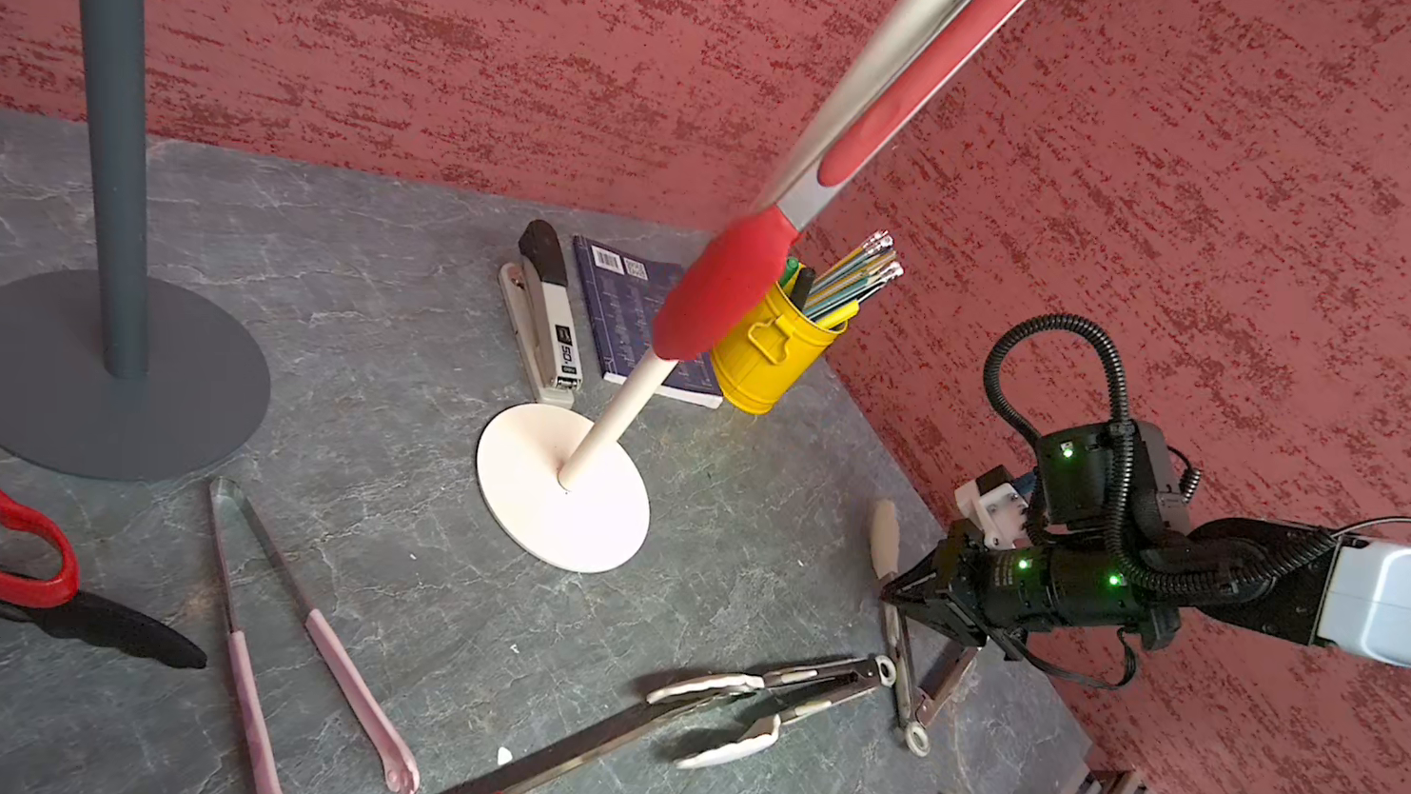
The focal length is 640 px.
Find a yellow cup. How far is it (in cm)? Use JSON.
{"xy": [778, 344], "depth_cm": 60.6}
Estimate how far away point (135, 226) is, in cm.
29.1
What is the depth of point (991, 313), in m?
0.726
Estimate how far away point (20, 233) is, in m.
0.368
